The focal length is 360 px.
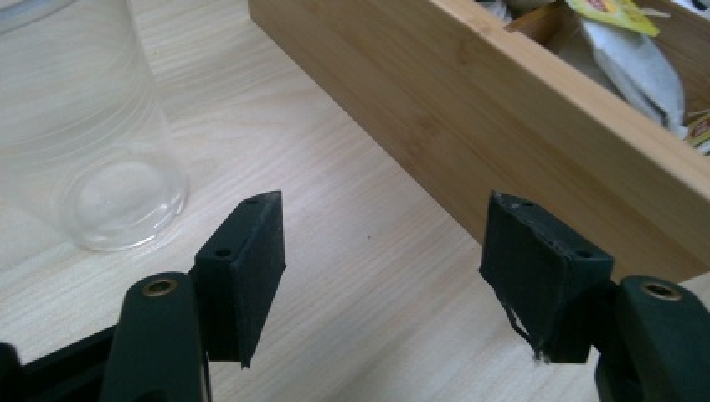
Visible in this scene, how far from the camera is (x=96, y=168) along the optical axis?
0.338ft

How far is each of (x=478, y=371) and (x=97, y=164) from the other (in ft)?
0.455

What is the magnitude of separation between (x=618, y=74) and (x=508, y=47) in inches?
1.34

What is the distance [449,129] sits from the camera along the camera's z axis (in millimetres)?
135

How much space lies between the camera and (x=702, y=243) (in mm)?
87

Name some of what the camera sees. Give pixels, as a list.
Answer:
- cup (76, 126)

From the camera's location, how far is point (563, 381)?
0.129m

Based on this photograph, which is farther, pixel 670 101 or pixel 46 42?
pixel 670 101

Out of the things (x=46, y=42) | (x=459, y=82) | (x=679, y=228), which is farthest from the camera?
(x=459, y=82)

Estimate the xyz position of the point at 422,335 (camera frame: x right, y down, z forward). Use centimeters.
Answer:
(2.5, 4.9, 13.3)

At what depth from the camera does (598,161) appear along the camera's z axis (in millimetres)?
97

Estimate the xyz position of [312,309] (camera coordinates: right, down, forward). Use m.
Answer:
(-0.016, 0.040, 0.133)

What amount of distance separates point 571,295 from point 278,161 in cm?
13.0

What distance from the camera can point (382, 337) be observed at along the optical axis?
131 millimetres

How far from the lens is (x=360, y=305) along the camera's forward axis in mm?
136

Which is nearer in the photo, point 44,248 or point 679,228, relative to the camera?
point 679,228

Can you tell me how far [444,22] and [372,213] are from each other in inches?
3.07

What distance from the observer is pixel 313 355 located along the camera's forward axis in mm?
125
